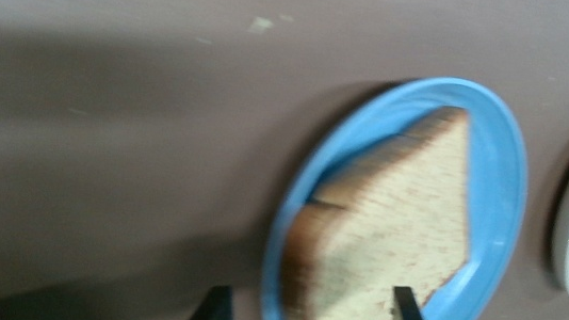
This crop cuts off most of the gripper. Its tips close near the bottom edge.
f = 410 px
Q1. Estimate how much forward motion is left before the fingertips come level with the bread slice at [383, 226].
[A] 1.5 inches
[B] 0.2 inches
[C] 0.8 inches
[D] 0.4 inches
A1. A

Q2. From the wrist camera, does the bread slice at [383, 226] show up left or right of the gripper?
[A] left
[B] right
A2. B

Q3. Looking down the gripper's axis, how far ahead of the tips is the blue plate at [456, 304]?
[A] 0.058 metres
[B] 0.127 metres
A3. B

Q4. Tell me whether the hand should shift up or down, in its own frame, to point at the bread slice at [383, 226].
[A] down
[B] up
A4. B

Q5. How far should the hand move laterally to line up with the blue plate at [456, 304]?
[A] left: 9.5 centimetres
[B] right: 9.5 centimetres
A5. B

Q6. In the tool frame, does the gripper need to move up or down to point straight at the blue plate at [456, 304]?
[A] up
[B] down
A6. B

